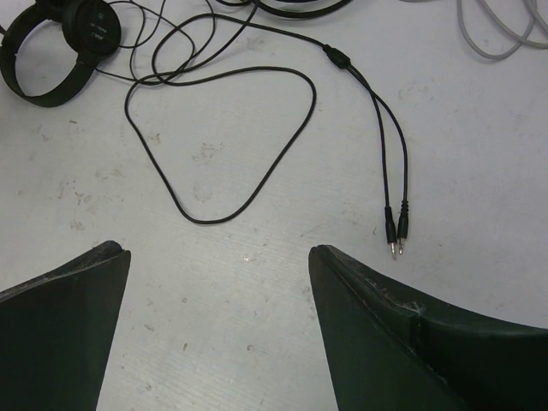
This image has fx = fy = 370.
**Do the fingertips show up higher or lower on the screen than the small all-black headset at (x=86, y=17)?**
Lower

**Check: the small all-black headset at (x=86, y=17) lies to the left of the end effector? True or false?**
True

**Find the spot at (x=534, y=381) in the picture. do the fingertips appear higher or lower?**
Higher

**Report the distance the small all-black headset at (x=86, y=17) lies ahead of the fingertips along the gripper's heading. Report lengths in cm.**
Approximately 38.0cm

